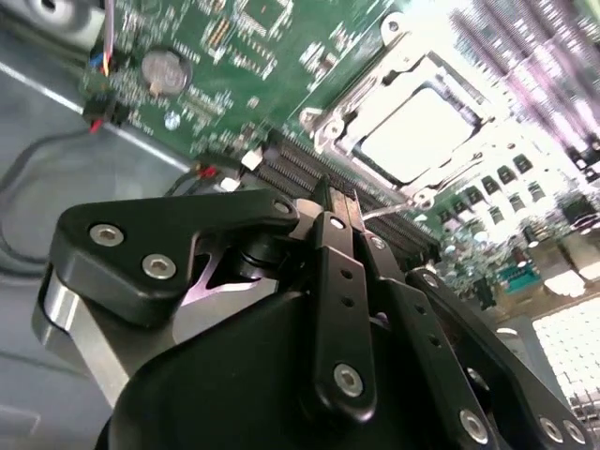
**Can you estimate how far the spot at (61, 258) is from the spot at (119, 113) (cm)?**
roughly 13.0 cm

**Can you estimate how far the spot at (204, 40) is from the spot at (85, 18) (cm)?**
roughly 5.8 cm

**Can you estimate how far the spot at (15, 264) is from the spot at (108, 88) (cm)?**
roughly 9.1 cm

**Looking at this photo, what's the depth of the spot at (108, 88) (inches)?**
About 6.9 in.

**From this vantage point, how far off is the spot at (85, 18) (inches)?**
Somewhere near 6.6 in.

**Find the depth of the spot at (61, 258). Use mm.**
About 69 mm from the camera.

